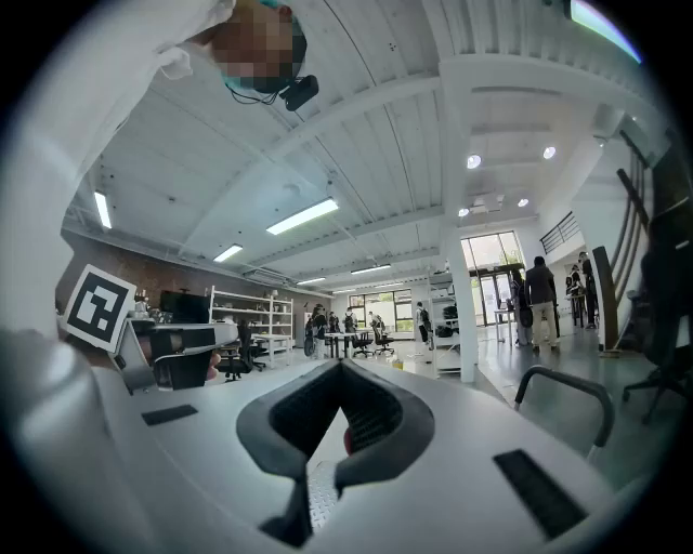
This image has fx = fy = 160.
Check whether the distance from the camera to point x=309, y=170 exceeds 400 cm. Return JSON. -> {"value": false}
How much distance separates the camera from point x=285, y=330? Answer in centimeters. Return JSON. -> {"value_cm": 537.6}
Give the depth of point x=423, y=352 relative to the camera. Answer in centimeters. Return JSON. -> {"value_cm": 443.2}
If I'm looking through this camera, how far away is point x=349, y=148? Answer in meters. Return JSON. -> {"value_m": 1.514}
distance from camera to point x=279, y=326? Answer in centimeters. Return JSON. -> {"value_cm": 521.9}
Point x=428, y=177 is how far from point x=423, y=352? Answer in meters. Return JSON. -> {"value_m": 4.552}
